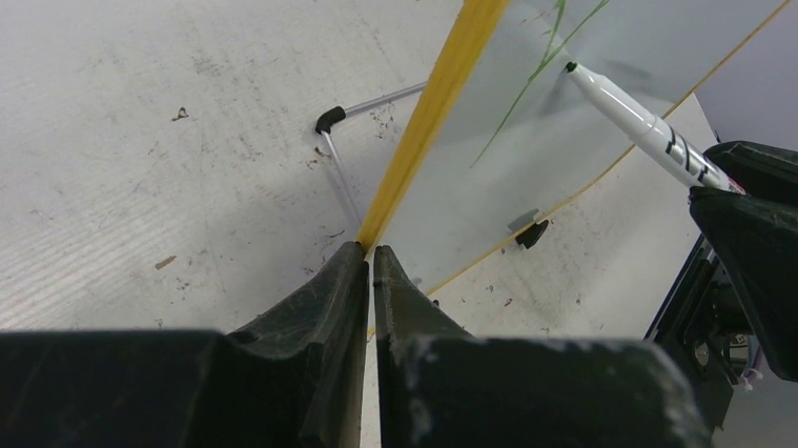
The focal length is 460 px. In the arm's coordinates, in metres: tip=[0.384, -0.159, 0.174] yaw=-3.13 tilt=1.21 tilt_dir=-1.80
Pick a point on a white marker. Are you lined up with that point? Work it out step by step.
White marker: pixel (654, 137)
Spot straight below the gripper: (241, 282)
Gap right in the picture ≈ 0.059 m
Gap up in the picture ≈ 0.030 m
Picture right, in the arm's axes = (cos(yaw), sin(yaw)) = (cos(-3.13), sin(-3.13)) = (-1.000, -0.012)
Picture up, in the arm's axes = (-sin(yaw), cos(yaw)) = (0.012, -1.000)
Move = gap right · picture right + gap up · picture up = 0.059 · (-1.000, -0.012) + 0.030 · (0.012, -1.000) = (-0.059, -0.031) m
Goal = tip + move = (0.384, -0.159) + (-0.059, -0.031) = (0.325, -0.190) m
Length of the move = √((-0.059)² + (-0.031)²) = 0.067 m
Lined up (within 0.02 m)? 0.067 ≥ 0.02, so no
